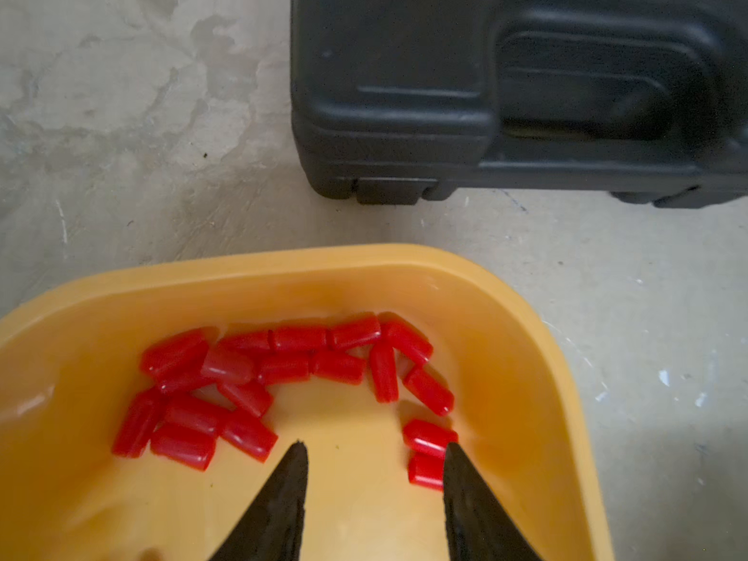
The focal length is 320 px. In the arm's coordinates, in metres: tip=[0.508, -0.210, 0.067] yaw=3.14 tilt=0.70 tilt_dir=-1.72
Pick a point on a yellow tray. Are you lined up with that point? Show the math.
Yellow tray: pixel (31, 503)
Going straight down, the gripper lands at: (366, 432)
Error right in the image ≈ -0.103 m
Error up in the image ≈ -0.011 m
Image right, in the arm's axes = (cos(yaw), sin(yaw)) = (cos(3.14), sin(3.14)) = (-1.000, 0.002)
Image up, in the arm's axes = (-sin(yaw), cos(yaw)) = (-0.002, -1.000)
Move = error right × image right + error up × image up = -0.103 × (-1.000, 0.002) + (-0.011) × (-0.002, -1.000) = (0.103, 0.011) m
Target = tip + move = (0.508, -0.210) + (0.103, 0.011) = (0.611, -0.199) m
Length of the move = √(0.103² + 0.011²) = 0.104 m
Lined up (within 0.02 m)? 0.104 ≥ 0.02, so no
